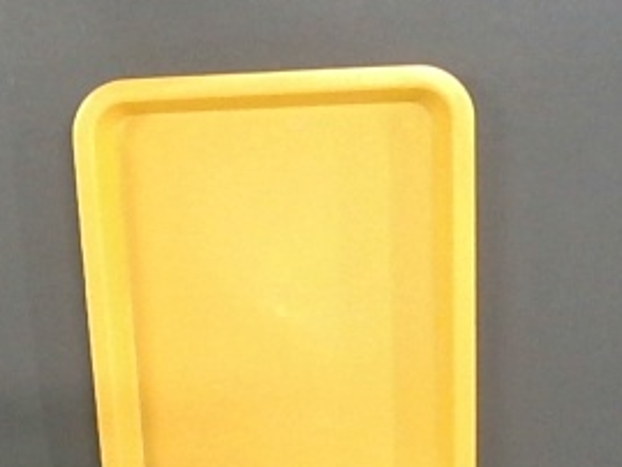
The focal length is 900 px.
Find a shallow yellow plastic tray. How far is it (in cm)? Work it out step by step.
Pixel: (276, 220)
Endpoints: (88, 312), (472, 302)
Apparent size = √((472 − 88)² + (312 − 302)²) = 384 px
Actual size ≈ 26.4 cm
Distance from the camera = focal length × actual size ÷ apparent size = 900 × 26.4 ÷ 384 = 61.9 cm
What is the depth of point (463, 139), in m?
0.586
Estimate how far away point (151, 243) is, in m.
0.638
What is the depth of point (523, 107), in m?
0.607
